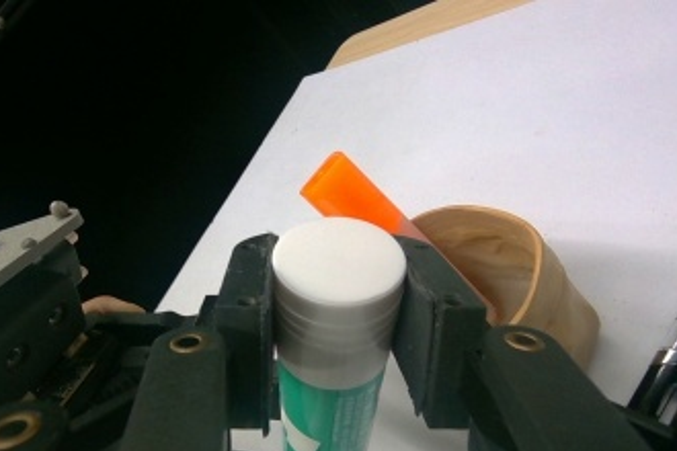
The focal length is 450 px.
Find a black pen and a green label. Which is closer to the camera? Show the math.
Black pen: pixel (671, 376), depth ≈ 16.5 cm
Green label: pixel (327, 415), depth ≈ 11.0 cm
Depths: 11.0 < 16.5
Answer: green label
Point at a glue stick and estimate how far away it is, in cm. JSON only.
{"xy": [337, 255], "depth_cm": 9.2}
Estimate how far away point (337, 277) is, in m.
0.09
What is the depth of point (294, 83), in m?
1.59
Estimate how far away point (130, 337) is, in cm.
18.2
